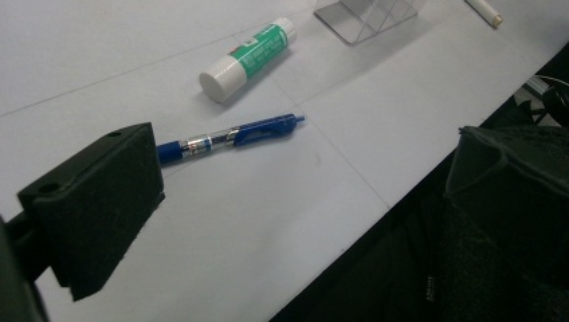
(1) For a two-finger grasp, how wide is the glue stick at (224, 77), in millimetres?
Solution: 22 millimetres
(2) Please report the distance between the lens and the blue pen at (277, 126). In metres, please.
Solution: 0.215 metres
